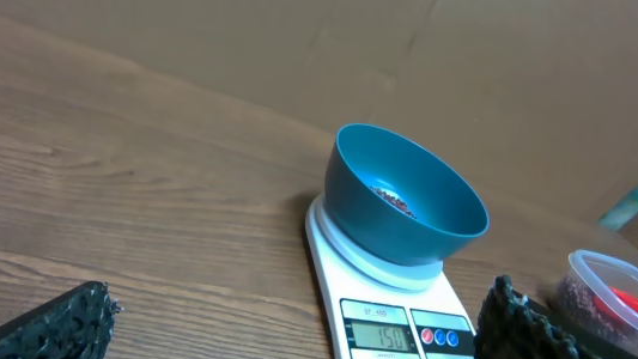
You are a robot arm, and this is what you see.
The camera is separated from pixel x=157, y=265 by 29.2 cm.
The nearer to the camera, of pixel x=123, y=315 and pixel x=297, y=37, is pixel x=123, y=315.
Of the pair pixel x=122, y=205 and pixel x=116, y=134, the one farther out is pixel x=116, y=134.
The estimated depth of pixel x=218, y=318 from the camera is 28.0 cm.
